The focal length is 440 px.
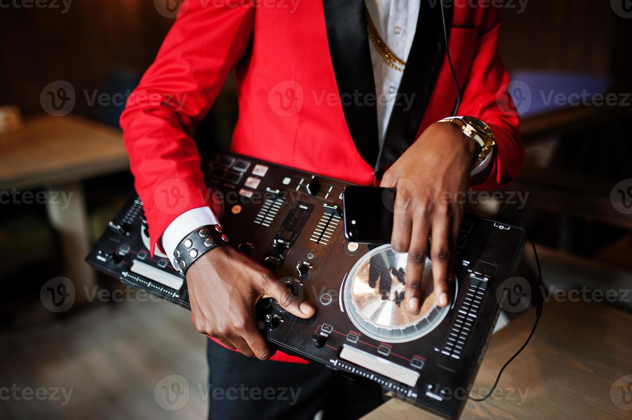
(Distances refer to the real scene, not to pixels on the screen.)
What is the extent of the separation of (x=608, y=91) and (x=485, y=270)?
3.59 metres

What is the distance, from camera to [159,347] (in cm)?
202

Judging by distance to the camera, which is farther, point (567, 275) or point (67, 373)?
point (67, 373)

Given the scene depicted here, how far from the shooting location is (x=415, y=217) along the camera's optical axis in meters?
0.56

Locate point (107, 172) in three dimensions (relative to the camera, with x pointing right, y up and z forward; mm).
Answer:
(-953, 173, 2018)

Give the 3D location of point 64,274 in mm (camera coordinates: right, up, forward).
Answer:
(-1224, -314, 2152)

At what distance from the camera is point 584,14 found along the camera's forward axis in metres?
3.79

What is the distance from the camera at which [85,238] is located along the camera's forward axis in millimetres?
2139

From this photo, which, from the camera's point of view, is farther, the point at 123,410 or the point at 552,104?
the point at 552,104

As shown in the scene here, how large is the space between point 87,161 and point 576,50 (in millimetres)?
4049

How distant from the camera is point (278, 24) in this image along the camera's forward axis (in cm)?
76

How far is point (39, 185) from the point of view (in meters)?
1.84

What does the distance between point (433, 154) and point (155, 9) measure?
4247mm

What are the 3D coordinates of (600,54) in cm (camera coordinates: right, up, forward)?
(244, 133, 379)

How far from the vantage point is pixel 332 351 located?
58cm

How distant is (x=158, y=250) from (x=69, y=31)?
3.52 m

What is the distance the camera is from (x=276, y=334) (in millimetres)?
617

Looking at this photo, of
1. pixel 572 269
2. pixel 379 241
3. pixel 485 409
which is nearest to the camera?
pixel 379 241

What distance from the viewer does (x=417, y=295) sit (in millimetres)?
557

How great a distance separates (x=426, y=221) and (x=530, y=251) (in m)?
1.29

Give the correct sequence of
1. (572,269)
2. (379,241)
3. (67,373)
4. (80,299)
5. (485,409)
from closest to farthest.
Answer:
1. (379,241)
2. (485,409)
3. (572,269)
4. (67,373)
5. (80,299)

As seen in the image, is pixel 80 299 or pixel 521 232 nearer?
pixel 521 232

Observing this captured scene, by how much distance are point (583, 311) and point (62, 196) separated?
2.04 meters
